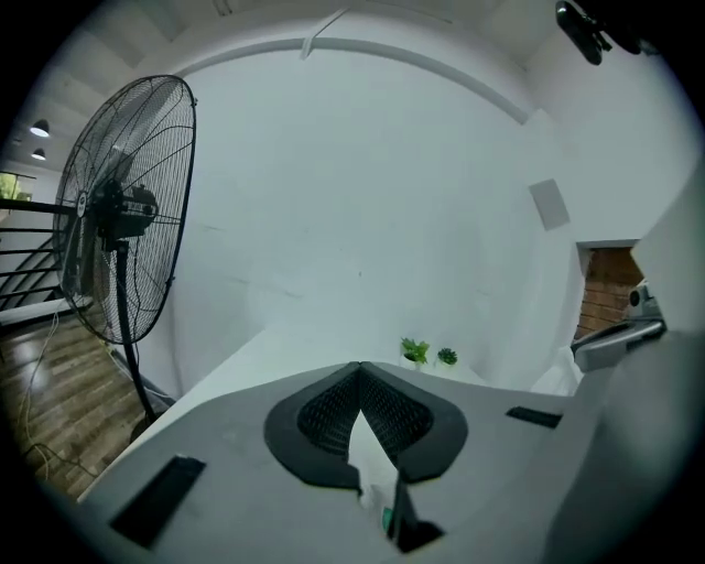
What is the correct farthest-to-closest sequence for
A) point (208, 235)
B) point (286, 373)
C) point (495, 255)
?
1. point (495, 255)
2. point (208, 235)
3. point (286, 373)

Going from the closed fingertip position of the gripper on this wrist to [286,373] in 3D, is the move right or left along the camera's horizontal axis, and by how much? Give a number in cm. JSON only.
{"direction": "left", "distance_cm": 16.3}

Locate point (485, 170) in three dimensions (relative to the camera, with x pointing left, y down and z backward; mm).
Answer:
(-510, -445, -483)

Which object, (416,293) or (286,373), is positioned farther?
(416,293)

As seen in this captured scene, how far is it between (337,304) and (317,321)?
0.08m

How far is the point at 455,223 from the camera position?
0.50 meters

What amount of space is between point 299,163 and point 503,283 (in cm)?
86.3

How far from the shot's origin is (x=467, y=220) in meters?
0.50

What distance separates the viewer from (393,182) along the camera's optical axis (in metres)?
0.48

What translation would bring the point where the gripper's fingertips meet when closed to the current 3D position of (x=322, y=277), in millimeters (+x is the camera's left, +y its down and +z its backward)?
(110, -69, -384)

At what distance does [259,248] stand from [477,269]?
74.1 centimetres

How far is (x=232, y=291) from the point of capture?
0.48m

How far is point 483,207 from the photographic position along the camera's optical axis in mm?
497

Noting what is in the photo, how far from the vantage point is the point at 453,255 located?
50.7 centimetres

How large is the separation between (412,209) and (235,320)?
69.2cm

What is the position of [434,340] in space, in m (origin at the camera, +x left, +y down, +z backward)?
(-0.272, 0.204, -0.528)

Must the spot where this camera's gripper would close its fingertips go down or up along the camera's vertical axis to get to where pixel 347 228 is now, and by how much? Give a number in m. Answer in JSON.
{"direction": "up", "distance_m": 0.215}

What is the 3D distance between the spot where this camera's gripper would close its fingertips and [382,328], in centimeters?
42.4

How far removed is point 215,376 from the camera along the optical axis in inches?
9.39

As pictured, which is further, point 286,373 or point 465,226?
point 465,226

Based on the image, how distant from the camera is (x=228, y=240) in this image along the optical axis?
46.6 cm

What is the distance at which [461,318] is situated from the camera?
20.77 inches

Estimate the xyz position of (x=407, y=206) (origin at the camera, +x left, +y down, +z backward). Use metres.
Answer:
(-0.161, -0.240, -0.486)

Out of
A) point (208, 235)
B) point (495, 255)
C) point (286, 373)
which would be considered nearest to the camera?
point (286, 373)

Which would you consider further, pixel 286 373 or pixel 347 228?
pixel 347 228

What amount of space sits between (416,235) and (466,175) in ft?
1.07

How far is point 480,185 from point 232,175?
904 mm
